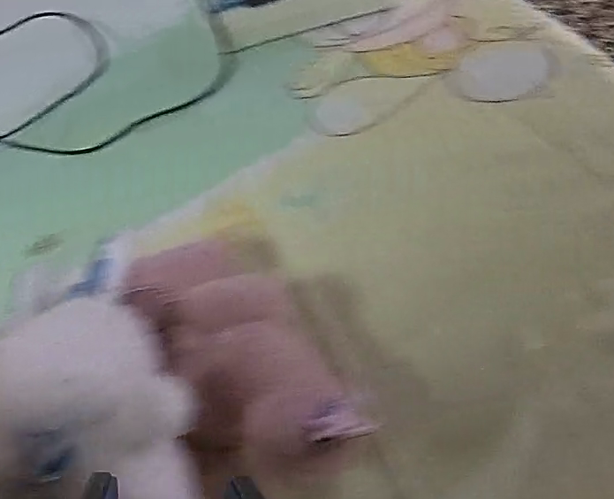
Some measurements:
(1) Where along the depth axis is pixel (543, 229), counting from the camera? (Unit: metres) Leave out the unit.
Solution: 0.286
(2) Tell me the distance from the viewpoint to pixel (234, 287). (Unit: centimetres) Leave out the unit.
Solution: 25.4
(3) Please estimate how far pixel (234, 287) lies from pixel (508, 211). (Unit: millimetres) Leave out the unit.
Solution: 137
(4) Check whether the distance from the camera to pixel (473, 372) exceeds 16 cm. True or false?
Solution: true
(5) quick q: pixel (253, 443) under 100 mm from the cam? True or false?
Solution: false
